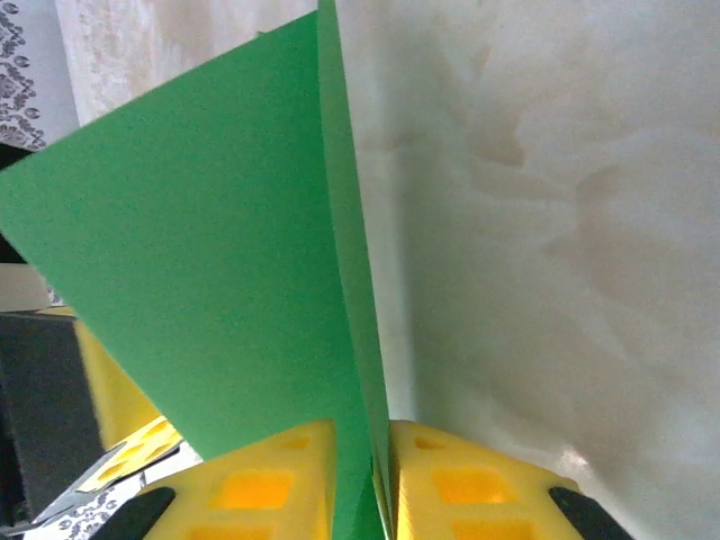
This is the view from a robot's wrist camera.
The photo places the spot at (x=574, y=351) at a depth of 9 centimeters.
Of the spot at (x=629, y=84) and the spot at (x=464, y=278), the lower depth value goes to the spot at (x=629, y=84).
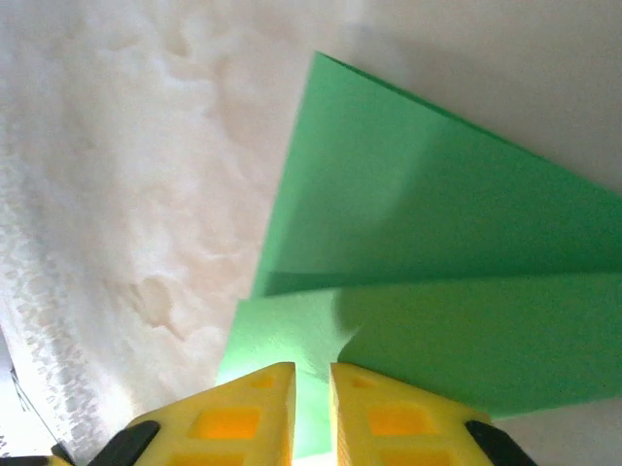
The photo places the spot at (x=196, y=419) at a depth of 7 centimeters.
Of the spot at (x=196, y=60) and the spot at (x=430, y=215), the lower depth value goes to the spot at (x=430, y=215).
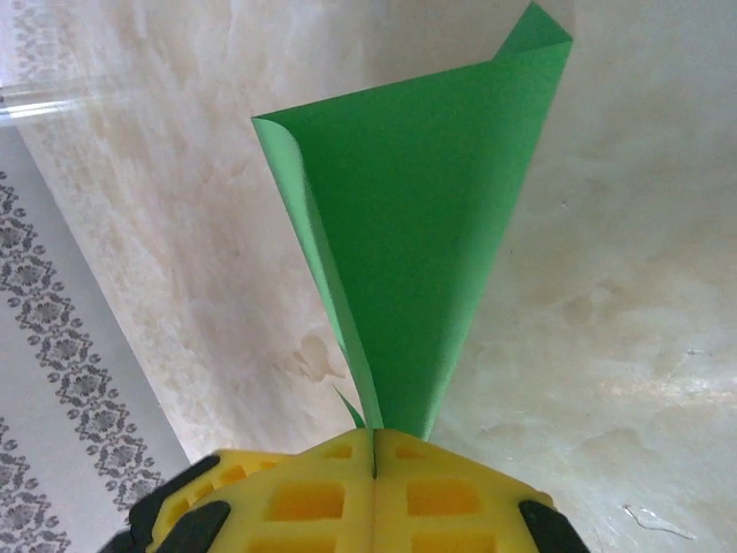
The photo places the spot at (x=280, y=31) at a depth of 16 centimeters.
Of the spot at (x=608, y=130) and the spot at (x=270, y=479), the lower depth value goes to the spot at (x=270, y=479).
